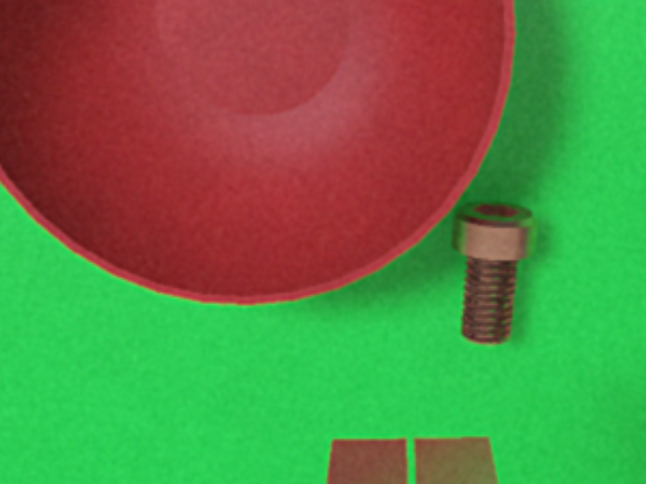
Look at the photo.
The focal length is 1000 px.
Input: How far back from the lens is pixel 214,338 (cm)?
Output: Looks like 39.9 cm.
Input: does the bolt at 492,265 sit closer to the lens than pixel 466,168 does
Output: No
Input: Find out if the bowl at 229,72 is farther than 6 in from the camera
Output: Yes
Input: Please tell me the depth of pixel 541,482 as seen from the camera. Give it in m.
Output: Roughly 0.412 m.
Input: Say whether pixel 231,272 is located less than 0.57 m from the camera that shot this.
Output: Yes
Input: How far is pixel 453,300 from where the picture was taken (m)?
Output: The camera is 0.389 m from pixel 453,300.
